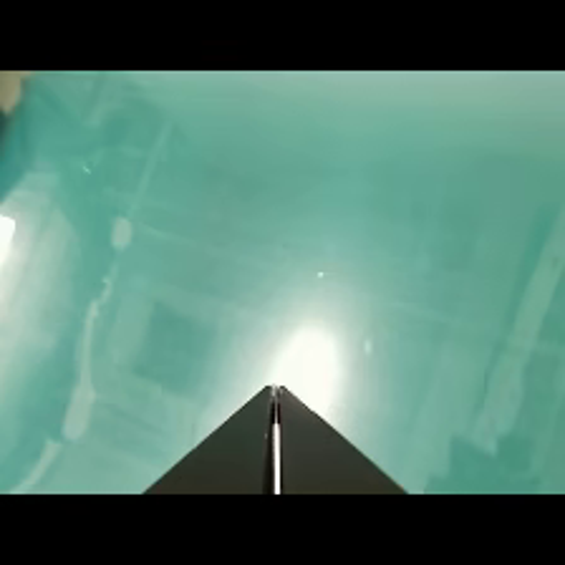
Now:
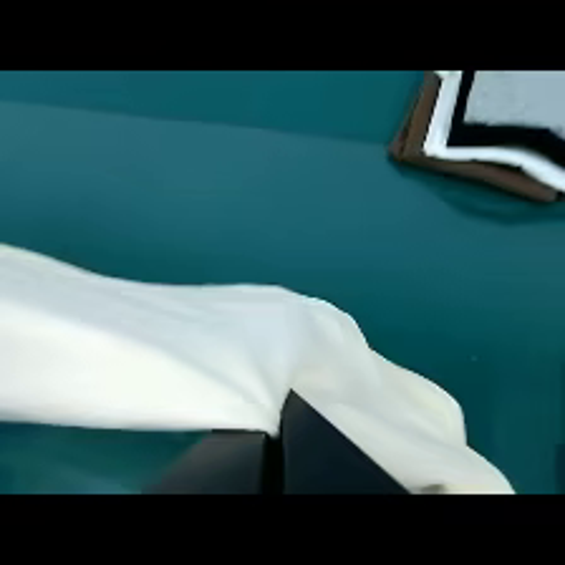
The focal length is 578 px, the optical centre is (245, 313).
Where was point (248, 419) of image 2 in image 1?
moved
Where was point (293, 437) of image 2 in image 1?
on the gripper
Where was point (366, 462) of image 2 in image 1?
on the gripper
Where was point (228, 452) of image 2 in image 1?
on the gripper
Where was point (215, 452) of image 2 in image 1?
on the gripper
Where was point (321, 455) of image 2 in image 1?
on the gripper
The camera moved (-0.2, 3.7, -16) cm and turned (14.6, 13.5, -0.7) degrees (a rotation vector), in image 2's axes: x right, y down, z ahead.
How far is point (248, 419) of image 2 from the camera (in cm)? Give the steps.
In image 1: it moved, so can't triangulate
Depth by eye ≈ 14.0 cm
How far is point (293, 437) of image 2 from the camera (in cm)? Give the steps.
In image 1: it moves with the camera, so can't triangulate
Depth by eye ≈ 13.0 cm
